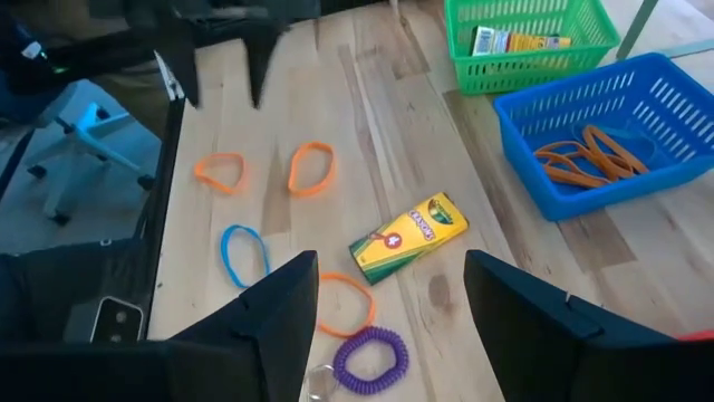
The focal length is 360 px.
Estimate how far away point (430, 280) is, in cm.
29.3
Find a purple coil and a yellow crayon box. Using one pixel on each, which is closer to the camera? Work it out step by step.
Purple coil: pixel (358, 385), depth ≈ 25.7 cm
Yellow crayon box: pixel (430, 225), depth ≈ 30.6 cm
Compare the depths: 25.7 < 30.6
Closer to the camera: purple coil
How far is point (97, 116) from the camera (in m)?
1.789
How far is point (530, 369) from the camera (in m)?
0.072
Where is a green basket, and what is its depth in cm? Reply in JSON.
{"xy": [573, 18], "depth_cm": 39.5}
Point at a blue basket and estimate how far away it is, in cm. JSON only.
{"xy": [636, 96], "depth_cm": 33.1}
